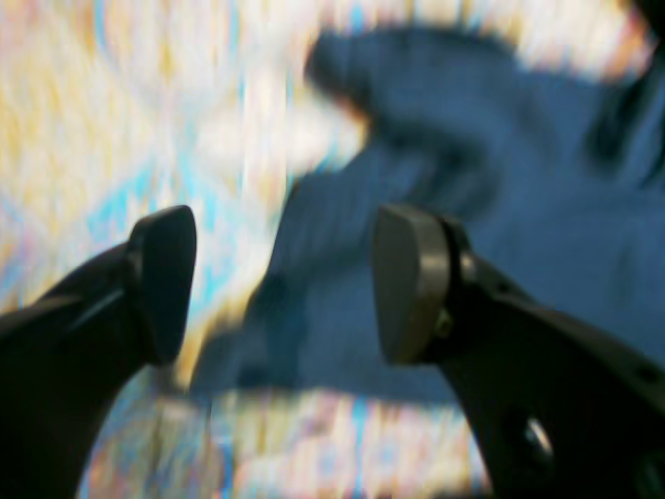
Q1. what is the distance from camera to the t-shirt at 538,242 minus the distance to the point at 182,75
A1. 4.6 centimeters.

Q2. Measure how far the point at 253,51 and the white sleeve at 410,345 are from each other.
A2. Not in this picture.

